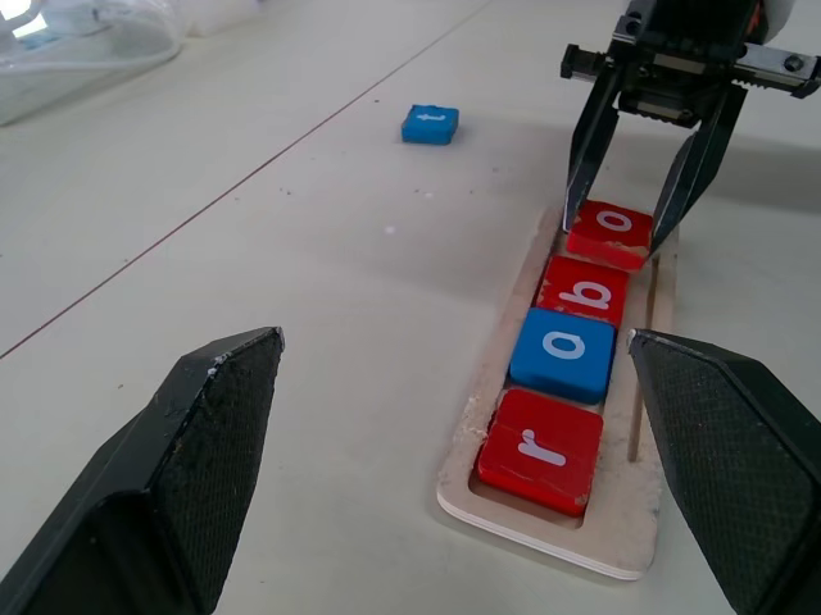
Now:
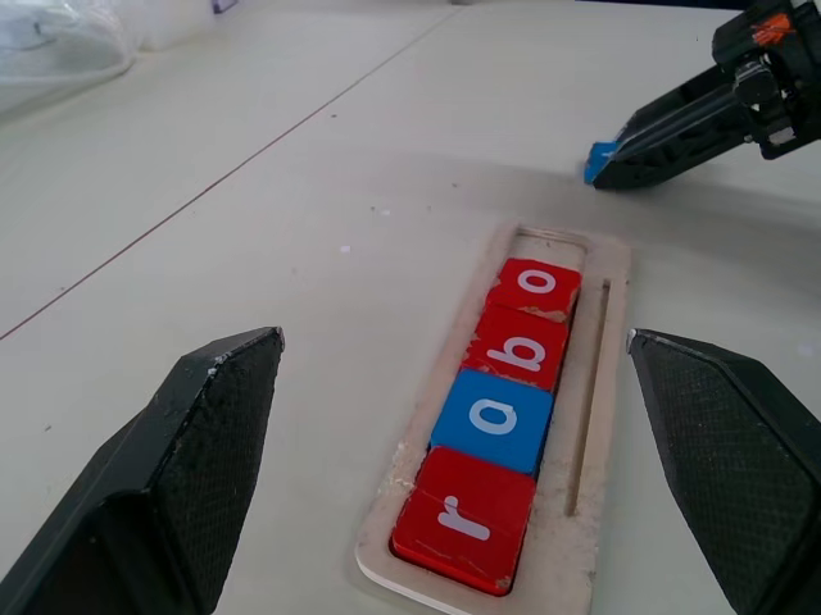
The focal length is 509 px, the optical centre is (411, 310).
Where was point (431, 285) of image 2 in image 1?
[487, 257]
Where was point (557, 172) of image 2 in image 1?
hidden
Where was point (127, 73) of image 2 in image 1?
[176, 58]
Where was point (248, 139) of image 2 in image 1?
[299, 120]
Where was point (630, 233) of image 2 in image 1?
hidden
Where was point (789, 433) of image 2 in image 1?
on the gripper
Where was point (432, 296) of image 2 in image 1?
[489, 267]
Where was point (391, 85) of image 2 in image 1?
[434, 70]
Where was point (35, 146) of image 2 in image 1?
[96, 127]
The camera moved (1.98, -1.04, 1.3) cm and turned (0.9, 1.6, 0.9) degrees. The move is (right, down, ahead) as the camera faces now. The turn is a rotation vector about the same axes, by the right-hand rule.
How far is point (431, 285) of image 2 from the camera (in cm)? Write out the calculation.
Match in image 1: (487, 257)
Lens distortion: small
Without the rotation = (487, 257) rotated by (-0.9, -1.6, -0.9) degrees = (472, 264)
Shift in x = 472 - 431 = 41 px
Pixels from centre = 472 - 411 = 61 px
Depth = (focal length * move right - pixels from centre * move ahead) / shift = (509 * 1.98 - 61 * 1.3) / 41 = (1007.82 - 79.3) / 41 = 928.52 / 41 = 22.6 cm
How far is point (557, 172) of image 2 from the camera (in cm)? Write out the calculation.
Match in image 1: hidden, so can't triangulate
Depth by eye ~ 29.6 cm
